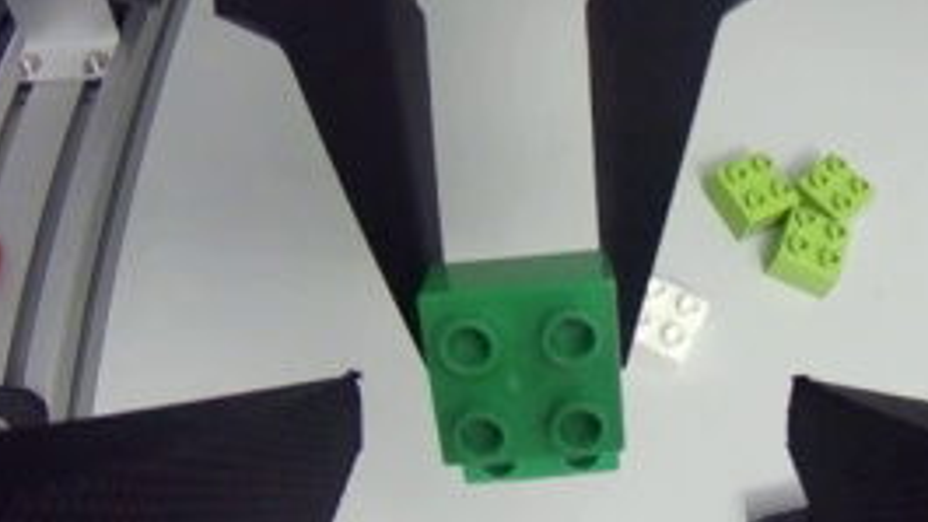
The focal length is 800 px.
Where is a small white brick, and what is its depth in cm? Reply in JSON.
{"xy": [674, 313], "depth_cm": 32.5}
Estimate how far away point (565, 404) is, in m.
0.12
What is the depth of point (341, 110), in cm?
12.8
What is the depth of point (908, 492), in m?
0.08
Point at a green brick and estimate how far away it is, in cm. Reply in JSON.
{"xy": [520, 317], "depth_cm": 12.5}
